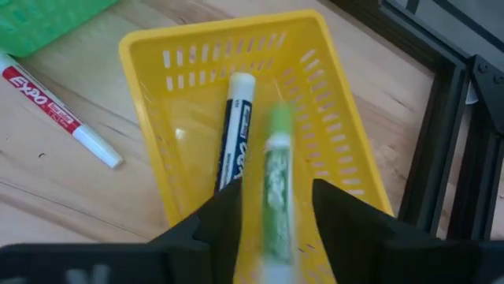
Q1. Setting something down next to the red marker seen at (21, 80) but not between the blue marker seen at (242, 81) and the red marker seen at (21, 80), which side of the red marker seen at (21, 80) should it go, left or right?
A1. left

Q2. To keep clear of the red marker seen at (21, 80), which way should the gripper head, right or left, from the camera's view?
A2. right

